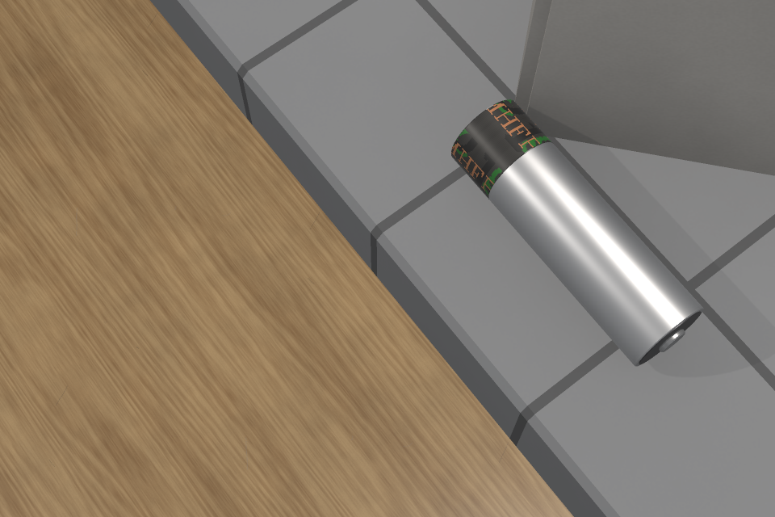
Checking point <336, 347> against point <650, 321>, the farther from the camera turns out to be point <336, 347>.
From the camera's viewpoint, the closer of point <521, 3> and point <731, 113> is point <731, 113>.
The estimated depth of the battery at <576, 232> from the camera is 279 mm.
The distance between the lens and point <115, 242> is 1072 mm.
The camera is separated from point <559, 209> by 281 mm.
The distance between the lens and point <645, 24> is 258 mm.
